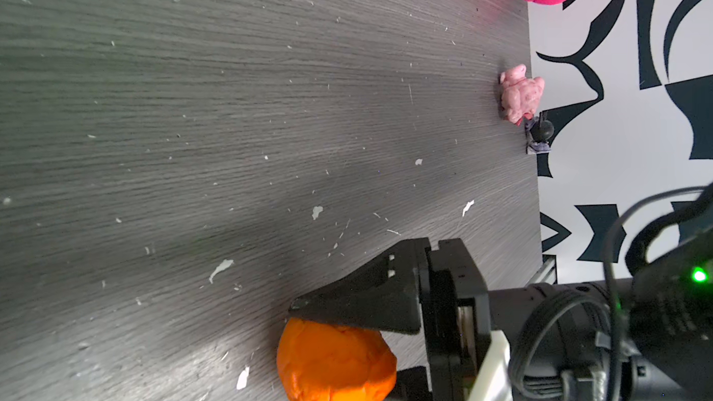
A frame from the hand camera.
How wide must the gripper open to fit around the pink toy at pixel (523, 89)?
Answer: 5.1 cm.
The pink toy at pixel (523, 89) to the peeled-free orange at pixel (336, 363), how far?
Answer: 43.7 cm.
